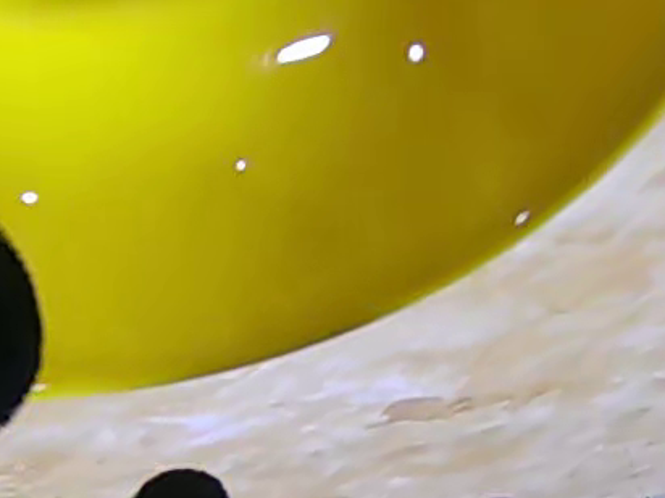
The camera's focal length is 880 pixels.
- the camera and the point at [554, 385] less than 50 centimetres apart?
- yes
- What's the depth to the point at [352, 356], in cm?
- roughly 27.5 centimetres
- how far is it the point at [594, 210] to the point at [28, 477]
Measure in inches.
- roughly 8.2 inches
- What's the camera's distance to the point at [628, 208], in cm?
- roughly 23.3 centimetres
